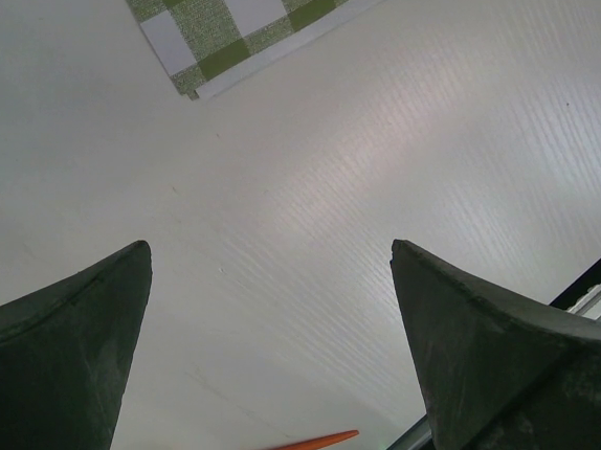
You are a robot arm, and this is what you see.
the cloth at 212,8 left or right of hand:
left
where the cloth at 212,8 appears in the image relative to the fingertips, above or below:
above
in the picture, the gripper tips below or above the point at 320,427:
above
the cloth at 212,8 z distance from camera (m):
0.18
